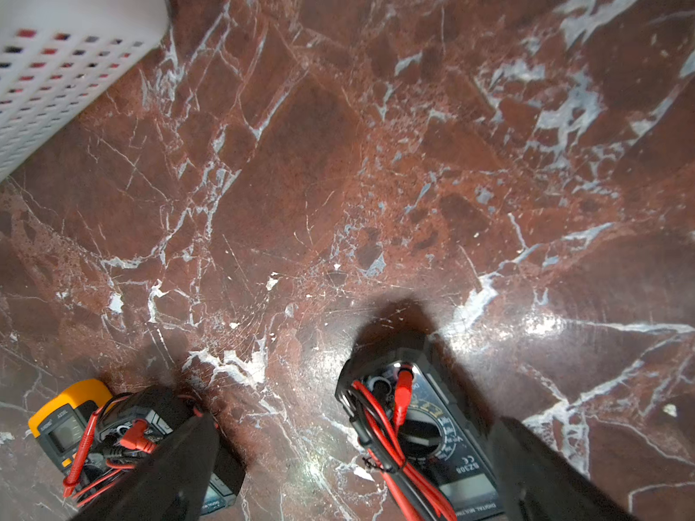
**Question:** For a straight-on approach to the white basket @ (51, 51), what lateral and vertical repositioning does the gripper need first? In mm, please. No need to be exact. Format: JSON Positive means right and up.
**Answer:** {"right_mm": -136, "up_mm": 108}

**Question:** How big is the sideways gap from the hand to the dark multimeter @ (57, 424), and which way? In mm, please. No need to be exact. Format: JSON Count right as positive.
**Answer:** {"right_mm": -276}

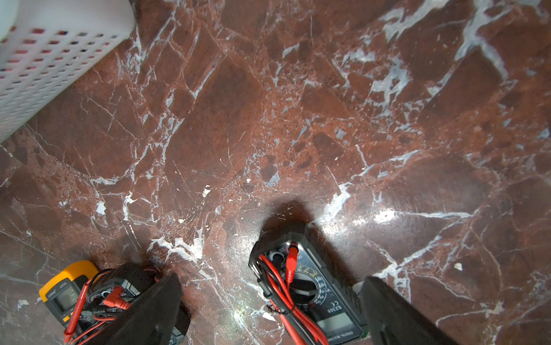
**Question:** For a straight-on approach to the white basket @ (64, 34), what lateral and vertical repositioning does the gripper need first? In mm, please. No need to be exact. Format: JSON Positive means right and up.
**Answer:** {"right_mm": -136, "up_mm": 108}

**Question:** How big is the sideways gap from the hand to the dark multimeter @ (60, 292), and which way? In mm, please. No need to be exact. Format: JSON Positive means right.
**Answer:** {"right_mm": -289}

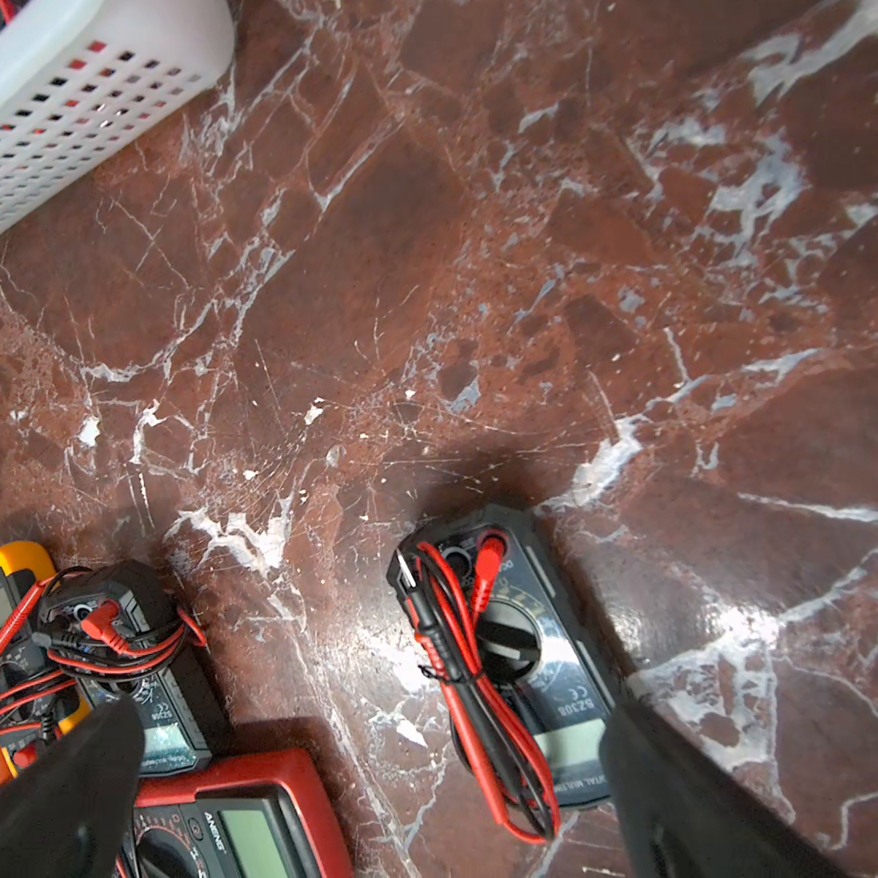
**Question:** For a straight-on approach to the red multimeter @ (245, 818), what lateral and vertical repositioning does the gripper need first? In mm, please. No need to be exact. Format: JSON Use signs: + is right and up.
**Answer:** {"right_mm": -67, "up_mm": -198}

